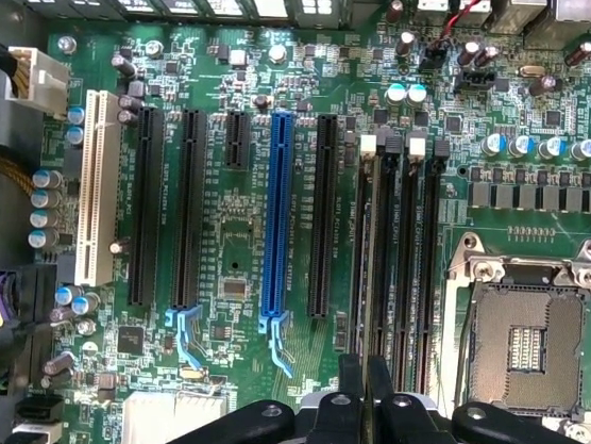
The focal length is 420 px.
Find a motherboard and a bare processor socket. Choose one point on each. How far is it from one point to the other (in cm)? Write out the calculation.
Motherboard: at (235, 258), depth ≈ 19.6 cm
Bare processor socket: at (526, 349), depth ≈ 19.0 cm
Offset across the image ≈ 14.1 cm
Depth offset = 19.6 − 19.0 = 0.6 cm
Total distance = √(offset across the image² + depth offset²) = √(14.1² + 0.6²) = 14.1 cm
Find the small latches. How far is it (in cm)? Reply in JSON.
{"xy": [369, 146], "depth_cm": 17.6}
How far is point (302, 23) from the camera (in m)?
0.19
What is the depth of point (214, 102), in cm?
19.7
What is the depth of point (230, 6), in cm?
18.3
